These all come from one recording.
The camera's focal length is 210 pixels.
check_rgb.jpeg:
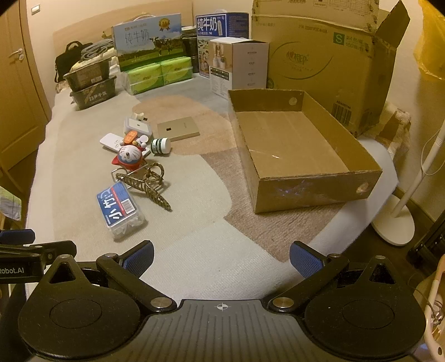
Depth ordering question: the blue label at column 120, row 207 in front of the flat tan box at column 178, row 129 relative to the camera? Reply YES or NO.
YES
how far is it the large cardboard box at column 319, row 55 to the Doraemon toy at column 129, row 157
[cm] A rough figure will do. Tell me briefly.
They're about 48 centimeters apart.
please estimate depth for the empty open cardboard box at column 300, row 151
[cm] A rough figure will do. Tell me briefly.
Somewhere near 40 centimeters.
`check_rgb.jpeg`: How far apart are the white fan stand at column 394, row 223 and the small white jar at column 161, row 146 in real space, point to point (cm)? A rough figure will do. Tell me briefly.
The distance is about 106 centimeters.
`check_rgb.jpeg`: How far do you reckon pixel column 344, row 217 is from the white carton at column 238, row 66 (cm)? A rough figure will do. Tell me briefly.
I'd say 46 centimeters.
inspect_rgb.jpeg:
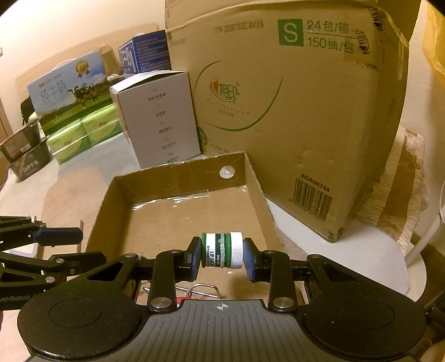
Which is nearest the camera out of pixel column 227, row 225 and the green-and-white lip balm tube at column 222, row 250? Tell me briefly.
It looks like the green-and-white lip balm tube at column 222, row 250 is nearer.
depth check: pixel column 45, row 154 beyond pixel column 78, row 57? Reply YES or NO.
NO
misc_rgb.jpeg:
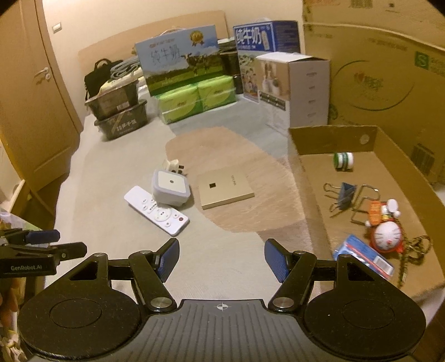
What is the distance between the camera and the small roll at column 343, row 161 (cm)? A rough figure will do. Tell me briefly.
That's 33 centimeters.
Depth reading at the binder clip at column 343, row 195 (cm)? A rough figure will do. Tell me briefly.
Estimated at 27 centimeters.
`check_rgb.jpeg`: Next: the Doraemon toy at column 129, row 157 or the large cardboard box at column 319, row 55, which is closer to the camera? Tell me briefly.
The Doraemon toy, by the look of it.
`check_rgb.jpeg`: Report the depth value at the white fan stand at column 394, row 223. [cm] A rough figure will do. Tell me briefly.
75 centimeters, roughly.
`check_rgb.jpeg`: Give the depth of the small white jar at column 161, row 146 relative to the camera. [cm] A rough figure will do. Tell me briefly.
The camera is 38 centimeters from the small white jar at column 161, row 146.
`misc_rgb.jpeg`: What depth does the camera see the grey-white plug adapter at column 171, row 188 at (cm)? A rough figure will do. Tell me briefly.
It's roughly 33 centimeters from the lens.
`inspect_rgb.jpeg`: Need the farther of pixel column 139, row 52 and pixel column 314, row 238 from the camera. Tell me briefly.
Pixel column 139, row 52.
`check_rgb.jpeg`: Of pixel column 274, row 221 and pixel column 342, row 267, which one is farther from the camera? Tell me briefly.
That's pixel column 274, row 221.
